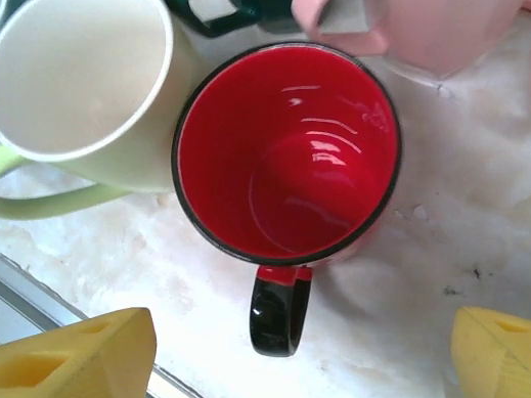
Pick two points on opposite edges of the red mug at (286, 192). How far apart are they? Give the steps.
Physical span ≈ 8.3 cm
Endpoints: (178, 124), (361, 239)
Span in the image = √((361 − 178)² + (239 − 124)²) = 216 px
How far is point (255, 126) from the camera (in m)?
0.202
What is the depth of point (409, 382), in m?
0.199
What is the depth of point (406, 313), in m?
0.207
